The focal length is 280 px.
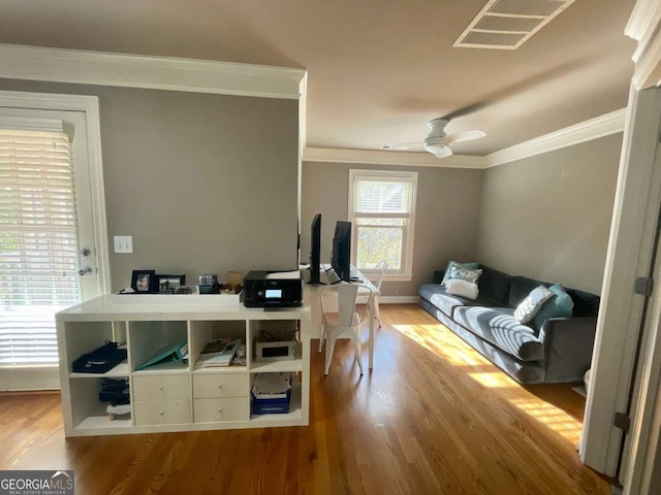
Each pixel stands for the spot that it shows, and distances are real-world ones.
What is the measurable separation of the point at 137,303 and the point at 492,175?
4.74 meters

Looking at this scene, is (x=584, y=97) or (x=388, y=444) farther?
(x=584, y=97)

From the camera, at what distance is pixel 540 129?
303 centimetres

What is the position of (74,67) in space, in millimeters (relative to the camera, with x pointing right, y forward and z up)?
(-1670, 1806, 1177)

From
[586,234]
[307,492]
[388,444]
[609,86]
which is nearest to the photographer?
[307,492]

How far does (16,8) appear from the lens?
1390 mm

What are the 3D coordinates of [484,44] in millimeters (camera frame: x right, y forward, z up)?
(889, 1592, 1169)

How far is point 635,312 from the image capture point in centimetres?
142

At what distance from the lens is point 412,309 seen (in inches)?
167

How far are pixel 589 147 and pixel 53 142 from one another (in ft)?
15.1

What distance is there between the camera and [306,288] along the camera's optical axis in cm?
240

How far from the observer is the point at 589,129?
9.12 feet

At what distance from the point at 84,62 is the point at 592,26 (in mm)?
2970

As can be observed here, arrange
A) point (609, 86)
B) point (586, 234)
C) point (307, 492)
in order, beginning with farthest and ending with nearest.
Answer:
point (586, 234) → point (609, 86) → point (307, 492)

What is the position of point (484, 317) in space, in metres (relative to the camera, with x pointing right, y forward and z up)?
(1.56, 2.80, -0.71)

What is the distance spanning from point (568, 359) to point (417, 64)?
103 inches

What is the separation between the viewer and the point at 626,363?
1449 mm

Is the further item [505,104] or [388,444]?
[505,104]

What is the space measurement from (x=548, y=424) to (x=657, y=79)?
2.07 meters

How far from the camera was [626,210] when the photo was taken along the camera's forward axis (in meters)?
1.41

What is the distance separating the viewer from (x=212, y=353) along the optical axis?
6.02ft

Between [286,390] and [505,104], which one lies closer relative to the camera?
[286,390]

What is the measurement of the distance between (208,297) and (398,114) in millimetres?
2374
